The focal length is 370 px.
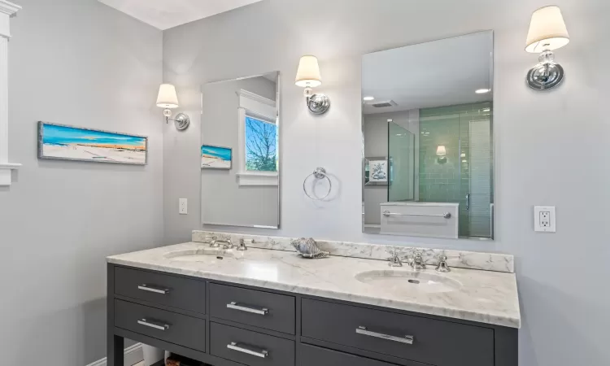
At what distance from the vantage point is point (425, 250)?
1839 millimetres

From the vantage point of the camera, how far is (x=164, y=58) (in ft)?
9.09

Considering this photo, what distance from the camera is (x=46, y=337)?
2.07 metres

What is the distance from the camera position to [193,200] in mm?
2631

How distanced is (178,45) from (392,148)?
5.78 ft

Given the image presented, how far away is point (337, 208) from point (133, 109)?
1572mm

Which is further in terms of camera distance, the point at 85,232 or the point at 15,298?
the point at 85,232

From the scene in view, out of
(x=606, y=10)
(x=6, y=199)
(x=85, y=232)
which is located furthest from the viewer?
(x=85, y=232)

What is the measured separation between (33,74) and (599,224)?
2811 millimetres

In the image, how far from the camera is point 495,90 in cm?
172

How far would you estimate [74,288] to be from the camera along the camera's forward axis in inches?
87.3

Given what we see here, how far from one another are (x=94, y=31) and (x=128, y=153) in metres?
0.77

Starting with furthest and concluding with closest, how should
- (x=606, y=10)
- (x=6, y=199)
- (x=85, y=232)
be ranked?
(x=85, y=232) > (x=6, y=199) > (x=606, y=10)

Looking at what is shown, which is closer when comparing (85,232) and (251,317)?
(251,317)

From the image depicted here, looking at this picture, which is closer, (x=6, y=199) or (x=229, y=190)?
(x=6, y=199)

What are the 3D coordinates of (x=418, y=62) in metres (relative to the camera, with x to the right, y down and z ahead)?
(0.57, -0.61, 1.89)

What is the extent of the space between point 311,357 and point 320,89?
4.63 ft

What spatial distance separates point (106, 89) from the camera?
2383mm

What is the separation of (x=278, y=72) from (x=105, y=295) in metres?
1.80

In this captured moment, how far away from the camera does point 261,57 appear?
2.36 m

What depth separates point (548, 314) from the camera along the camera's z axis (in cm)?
162

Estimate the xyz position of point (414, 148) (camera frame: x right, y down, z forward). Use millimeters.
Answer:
(550, -174, 1880)

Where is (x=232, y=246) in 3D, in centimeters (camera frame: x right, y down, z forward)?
(-46, 40, 237)
